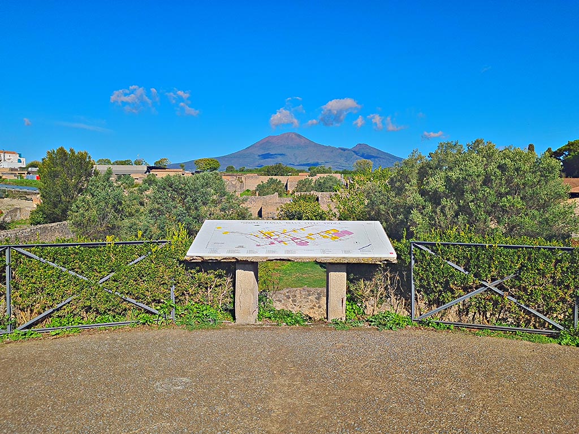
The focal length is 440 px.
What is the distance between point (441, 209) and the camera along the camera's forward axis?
12547mm

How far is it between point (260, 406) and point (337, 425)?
0.81m

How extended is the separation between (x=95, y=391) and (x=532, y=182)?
11366mm

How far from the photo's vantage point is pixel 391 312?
7.10 m

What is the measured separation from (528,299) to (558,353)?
0.86 meters

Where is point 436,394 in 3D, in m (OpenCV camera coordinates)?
(1.55, 1.88, 4.68)

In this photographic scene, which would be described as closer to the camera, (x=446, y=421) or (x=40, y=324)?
(x=446, y=421)

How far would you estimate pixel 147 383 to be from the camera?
4938 mm

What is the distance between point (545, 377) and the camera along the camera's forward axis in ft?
16.8

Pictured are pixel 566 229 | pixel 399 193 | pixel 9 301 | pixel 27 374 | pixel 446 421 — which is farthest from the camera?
pixel 399 193

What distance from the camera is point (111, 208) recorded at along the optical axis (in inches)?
763

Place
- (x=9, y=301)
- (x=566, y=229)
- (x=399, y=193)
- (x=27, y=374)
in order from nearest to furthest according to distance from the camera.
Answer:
1. (x=27, y=374)
2. (x=9, y=301)
3. (x=566, y=229)
4. (x=399, y=193)

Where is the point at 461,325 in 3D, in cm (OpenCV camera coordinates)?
(259, 164, 670)

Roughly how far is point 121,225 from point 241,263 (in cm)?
1278

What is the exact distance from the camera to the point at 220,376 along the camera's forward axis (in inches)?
201

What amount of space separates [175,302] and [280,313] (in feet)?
5.47

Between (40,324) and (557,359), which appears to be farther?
(40,324)

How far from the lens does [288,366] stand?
540 cm

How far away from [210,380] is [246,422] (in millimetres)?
989

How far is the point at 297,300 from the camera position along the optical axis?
812cm

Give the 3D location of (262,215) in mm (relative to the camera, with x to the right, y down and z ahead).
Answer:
(-1694, -125, 27969)

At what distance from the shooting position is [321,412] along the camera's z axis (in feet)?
14.2

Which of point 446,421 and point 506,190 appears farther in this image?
point 506,190
